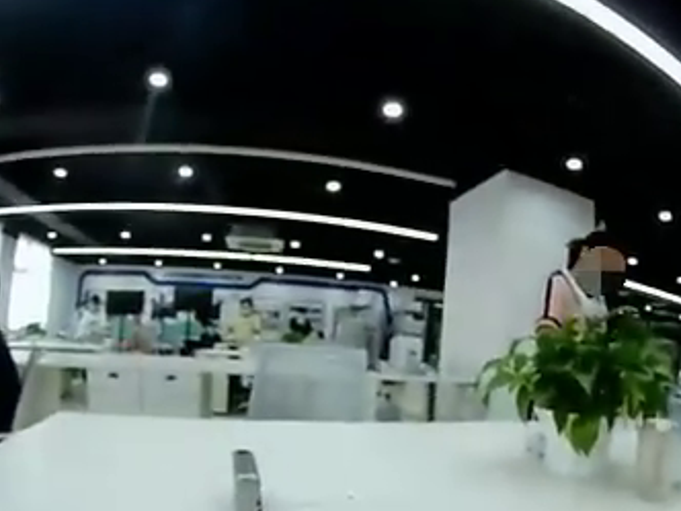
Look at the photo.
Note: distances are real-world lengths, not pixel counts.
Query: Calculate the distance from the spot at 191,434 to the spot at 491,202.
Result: They're about 311.5 cm apart.
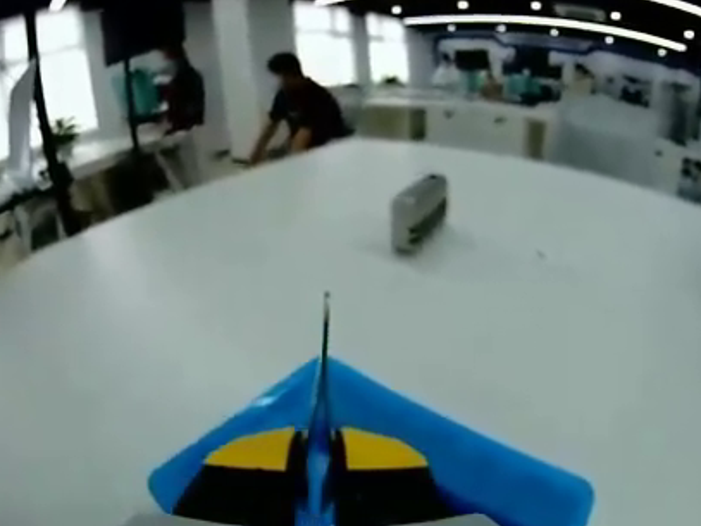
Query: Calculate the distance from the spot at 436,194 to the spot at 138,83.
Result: They're about 163.4 cm apart.
